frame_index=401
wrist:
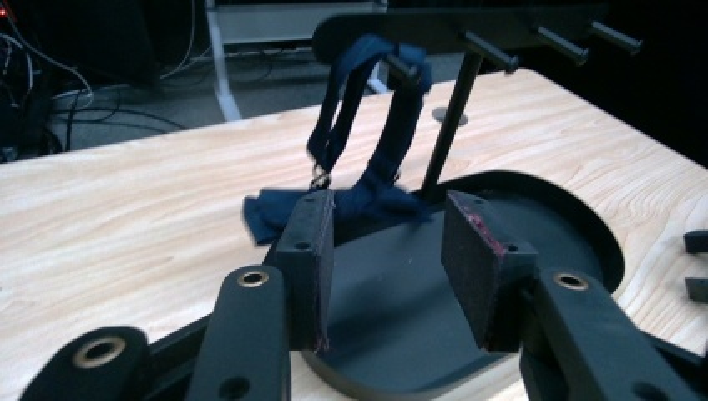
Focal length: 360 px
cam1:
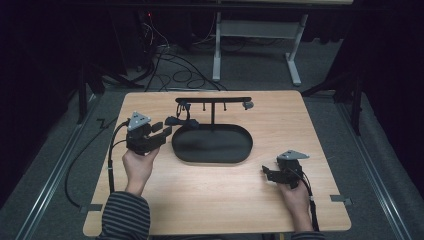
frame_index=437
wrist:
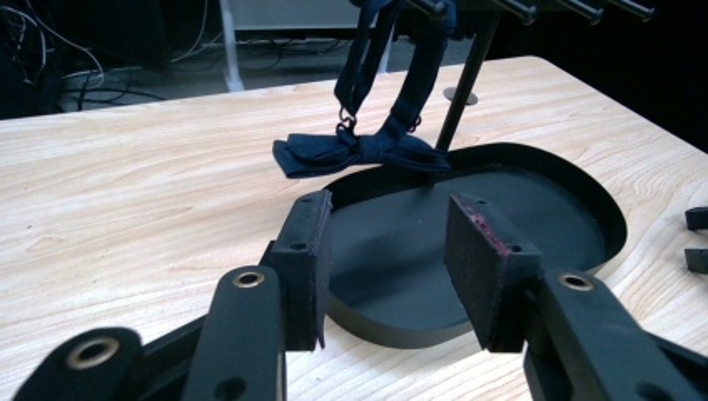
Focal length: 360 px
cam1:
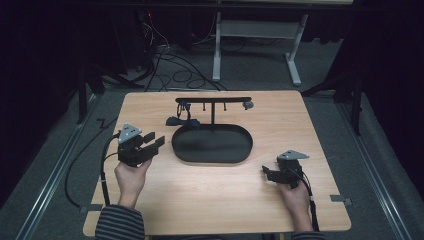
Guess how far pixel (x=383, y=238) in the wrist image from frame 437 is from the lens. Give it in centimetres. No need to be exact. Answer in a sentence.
Pixel (x=383, y=238) in the wrist image from frame 437 has a depth from the camera of 31 centimetres.

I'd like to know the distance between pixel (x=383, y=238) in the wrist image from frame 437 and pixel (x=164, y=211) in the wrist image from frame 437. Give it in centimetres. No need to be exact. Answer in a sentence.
Going straight from pixel (x=383, y=238) in the wrist image from frame 437 to pixel (x=164, y=211) in the wrist image from frame 437 covers 18 centimetres.

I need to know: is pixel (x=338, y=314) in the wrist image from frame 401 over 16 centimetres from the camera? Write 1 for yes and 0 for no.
1

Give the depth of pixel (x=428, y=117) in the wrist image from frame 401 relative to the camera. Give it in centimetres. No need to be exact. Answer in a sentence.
By my estimate, pixel (x=428, y=117) in the wrist image from frame 401 is 49 centimetres from the camera.

